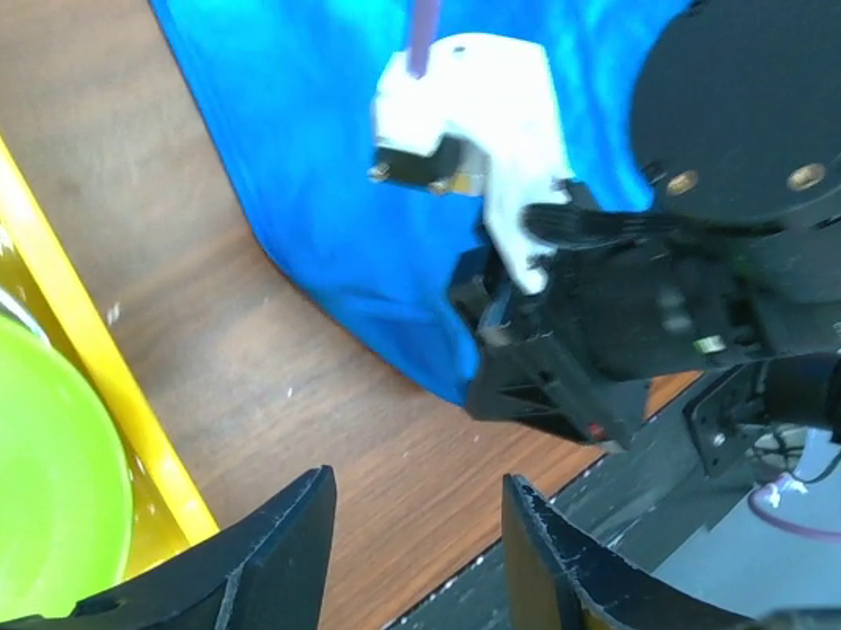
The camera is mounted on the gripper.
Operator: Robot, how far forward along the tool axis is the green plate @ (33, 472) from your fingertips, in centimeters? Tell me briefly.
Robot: 3 centimeters ahead.
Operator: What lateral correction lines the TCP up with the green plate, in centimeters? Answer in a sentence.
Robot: It comes to 13 centimeters to the left.
